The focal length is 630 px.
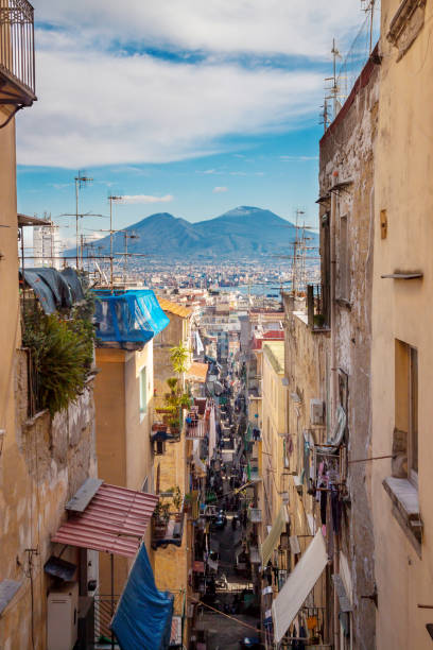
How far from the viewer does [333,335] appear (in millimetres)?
11273

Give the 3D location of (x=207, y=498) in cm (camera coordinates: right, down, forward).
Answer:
(-68, 1315, 4775)

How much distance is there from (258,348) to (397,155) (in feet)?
130

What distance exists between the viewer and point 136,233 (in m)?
30.7

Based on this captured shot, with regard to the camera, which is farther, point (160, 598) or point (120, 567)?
point (120, 567)

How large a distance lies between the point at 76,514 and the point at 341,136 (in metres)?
7.57

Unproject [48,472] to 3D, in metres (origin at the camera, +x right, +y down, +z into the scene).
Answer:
(-2.44, 2.14, 9.16)

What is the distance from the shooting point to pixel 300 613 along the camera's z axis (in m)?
16.2

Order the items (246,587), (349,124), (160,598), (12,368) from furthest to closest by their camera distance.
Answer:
(246,587) > (160,598) > (349,124) > (12,368)

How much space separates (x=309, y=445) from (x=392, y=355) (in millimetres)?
7130

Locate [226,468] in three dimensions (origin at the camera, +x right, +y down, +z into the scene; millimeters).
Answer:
(1020, 14547, 63750)

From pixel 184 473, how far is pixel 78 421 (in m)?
14.7

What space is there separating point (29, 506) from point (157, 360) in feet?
58.2

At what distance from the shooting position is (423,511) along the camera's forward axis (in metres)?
5.54

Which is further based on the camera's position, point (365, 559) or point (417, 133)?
point (365, 559)

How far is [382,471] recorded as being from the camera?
7.28 m

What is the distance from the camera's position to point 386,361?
714 centimetres

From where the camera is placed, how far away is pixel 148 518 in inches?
405

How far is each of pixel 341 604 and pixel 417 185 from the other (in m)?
6.94

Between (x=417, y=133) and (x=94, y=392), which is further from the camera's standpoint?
(x=94, y=392)

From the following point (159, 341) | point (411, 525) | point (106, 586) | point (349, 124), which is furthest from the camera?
point (159, 341)

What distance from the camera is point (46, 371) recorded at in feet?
29.0

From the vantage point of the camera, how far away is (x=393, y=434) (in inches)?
263
